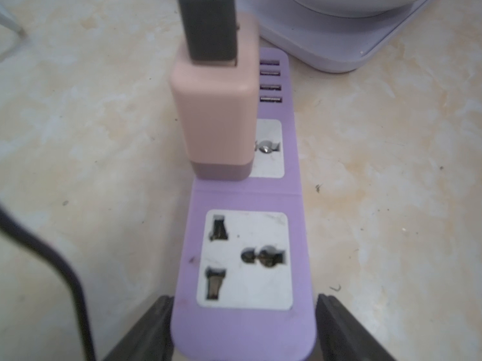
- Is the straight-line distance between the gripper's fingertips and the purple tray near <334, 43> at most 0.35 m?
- Yep
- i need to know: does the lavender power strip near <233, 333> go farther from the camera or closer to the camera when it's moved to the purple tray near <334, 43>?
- Farther
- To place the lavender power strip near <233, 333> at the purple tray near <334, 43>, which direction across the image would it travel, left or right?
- Right
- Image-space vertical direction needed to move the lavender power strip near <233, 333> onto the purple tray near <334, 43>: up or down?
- Up
